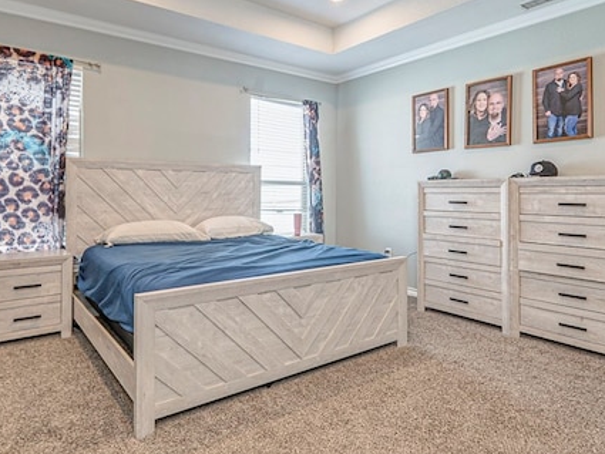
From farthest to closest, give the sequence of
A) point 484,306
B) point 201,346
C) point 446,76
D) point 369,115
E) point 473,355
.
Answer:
point 369,115, point 446,76, point 484,306, point 473,355, point 201,346

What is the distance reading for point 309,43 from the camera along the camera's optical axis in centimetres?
435

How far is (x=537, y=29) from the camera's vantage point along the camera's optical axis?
11.6ft

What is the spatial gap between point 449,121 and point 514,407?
2834 mm

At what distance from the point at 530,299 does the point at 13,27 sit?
460 cm

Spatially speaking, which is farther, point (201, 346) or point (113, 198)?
point (113, 198)

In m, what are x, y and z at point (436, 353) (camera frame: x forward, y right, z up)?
(3.00, 0.93, -0.87)

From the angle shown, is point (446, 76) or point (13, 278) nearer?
point (13, 278)

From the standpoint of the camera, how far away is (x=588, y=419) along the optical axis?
2140 millimetres

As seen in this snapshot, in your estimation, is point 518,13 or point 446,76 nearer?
point 518,13

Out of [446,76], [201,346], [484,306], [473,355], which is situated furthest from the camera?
[446,76]

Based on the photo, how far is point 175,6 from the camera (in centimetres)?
347

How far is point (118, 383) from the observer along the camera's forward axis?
2.52 meters

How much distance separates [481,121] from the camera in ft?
12.9

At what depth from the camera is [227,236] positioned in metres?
3.97

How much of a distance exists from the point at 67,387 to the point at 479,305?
3.06m

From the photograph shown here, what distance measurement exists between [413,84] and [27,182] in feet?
12.5

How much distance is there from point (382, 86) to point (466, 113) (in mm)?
1199

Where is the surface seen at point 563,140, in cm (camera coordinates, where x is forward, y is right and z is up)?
(341, 210, 71)

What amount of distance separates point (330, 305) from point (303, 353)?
13.1 inches

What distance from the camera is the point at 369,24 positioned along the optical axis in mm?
4130

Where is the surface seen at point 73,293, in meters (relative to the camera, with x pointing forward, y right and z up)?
(3.36, -1.79, -0.52)

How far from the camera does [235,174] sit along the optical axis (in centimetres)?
453
